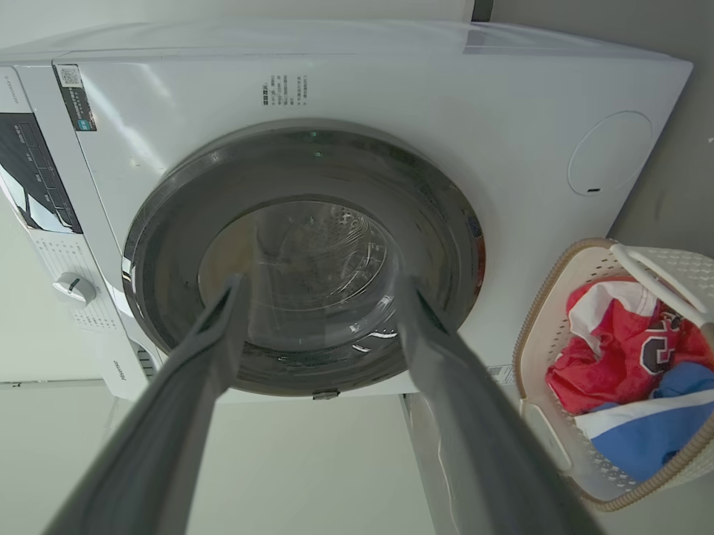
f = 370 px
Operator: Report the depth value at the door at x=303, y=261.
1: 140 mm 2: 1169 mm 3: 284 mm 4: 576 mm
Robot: 4
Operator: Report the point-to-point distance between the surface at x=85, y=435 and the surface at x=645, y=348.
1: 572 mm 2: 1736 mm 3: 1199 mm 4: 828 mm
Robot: 2
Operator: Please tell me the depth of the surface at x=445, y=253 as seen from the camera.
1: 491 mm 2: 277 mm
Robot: 1
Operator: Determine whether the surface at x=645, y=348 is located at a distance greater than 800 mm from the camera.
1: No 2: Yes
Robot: 1
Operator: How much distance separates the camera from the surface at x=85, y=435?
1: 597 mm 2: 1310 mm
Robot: 2
